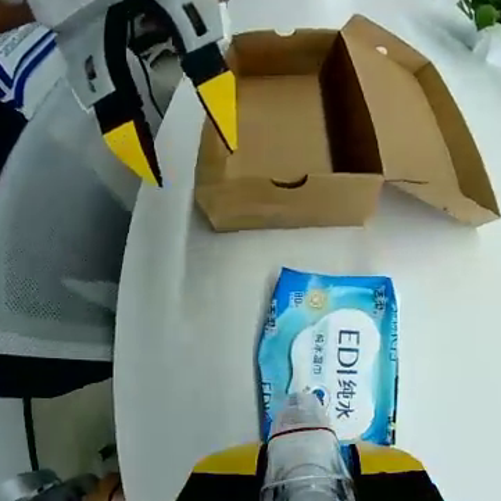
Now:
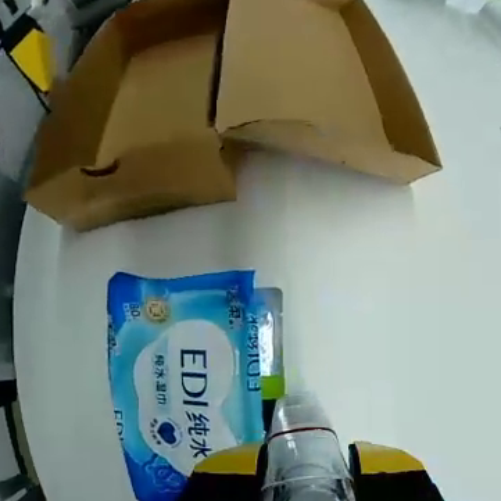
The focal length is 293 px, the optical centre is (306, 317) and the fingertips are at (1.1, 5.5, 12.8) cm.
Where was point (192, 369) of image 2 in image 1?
[347, 345]
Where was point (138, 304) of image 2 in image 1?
[302, 294]
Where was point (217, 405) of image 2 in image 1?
[364, 374]
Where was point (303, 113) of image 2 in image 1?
[422, 173]
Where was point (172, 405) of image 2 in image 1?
[326, 374]
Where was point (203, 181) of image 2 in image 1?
[355, 208]
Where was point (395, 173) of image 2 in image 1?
[469, 218]
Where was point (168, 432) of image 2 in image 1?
[318, 397]
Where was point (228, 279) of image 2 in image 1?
[373, 282]
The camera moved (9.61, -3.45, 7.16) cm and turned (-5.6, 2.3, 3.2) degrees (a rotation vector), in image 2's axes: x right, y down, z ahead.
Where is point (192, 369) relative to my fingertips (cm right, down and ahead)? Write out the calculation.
Same point in image 1: (347, 345)
Lens distortion: small
Corrected for the turn = (347, 345) rotated by (5.6, -2.3, -3.2) degrees = (336, 314)
Shift in x = 336 - 192 = 144 px
Pixels from centre = 336 - 306 = 30 px
Depth = (focal length × move right - pixels from centre × move ahead) / shift = (293 × 9.61 - 30 × 7.16) / 144 = (2815.73 - 214.8) / 144 = 2600.93 / 144 = 18.1 cm
Right of the camera ≈ -7.6 cm
Down from the camera ≈ 3.5 cm
From the fingertips = (right, down, depth) - fingertips = (-7.6, 3.5, 18.1) - (1.1, 5.5, 12.8) = (-8.7, -2.0, 5.3) cm
Would closing now pinch that exact spot? no
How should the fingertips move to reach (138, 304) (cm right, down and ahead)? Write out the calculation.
Same point in image 1: (302, 294)
Lens distortion: too large to triangulate
Depth ≈ 16.9 cm
Right of the camera ≈ -11.0 cm
Down from the camera ≈ -0.8 cm
From the fingertips = (right, down, depth) - fingertips = (-11.0, -0.8, 16.9) - (1.1, 5.5, 12.8) = (-12.1, -6.3, 4.1) cm
Would closing now pinch that exact spot? no
